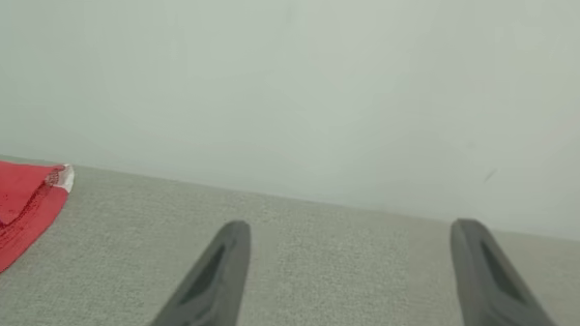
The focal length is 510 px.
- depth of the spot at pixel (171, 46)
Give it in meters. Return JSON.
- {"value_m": 0.552}
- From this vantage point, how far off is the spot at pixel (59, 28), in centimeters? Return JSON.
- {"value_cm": 55.0}
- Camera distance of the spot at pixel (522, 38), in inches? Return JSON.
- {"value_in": 21.2}
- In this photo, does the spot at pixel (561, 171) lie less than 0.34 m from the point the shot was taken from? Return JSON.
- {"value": false}
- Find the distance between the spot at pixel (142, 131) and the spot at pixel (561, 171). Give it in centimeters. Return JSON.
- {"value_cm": 50.1}
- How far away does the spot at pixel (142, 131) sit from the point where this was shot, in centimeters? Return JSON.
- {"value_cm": 58.2}
